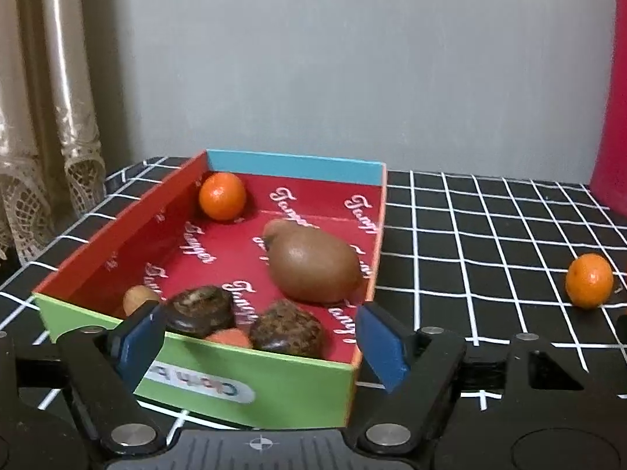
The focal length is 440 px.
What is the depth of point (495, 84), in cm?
46.0
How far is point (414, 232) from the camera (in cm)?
36.7
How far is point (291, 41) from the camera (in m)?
0.515
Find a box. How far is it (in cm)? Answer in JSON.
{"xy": [162, 245], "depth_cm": 33.8}
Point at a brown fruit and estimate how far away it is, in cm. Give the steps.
Position in the image: (311, 266)
Edge pixels: (268, 260), (359, 270)
Span in pixels = √((359 - 268)² + (270 - 260)²) = 92 px
Physical span ≈ 5.8 cm
Depth = focal length × physical span / span in pixels = 440 × 5.8 / 92 = 27.7 cm
